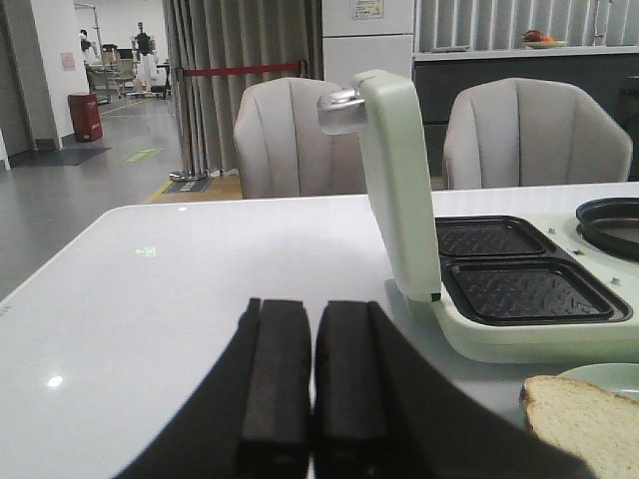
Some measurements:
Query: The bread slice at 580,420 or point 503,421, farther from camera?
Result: bread slice at 580,420
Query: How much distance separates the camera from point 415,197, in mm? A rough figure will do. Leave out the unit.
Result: 341
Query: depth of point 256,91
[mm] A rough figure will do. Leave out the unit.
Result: 1698
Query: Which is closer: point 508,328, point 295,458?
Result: point 295,458
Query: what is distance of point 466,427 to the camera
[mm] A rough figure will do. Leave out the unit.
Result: 72
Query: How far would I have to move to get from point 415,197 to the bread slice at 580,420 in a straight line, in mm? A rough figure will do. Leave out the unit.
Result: 188
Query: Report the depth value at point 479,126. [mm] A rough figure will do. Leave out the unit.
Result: 1357
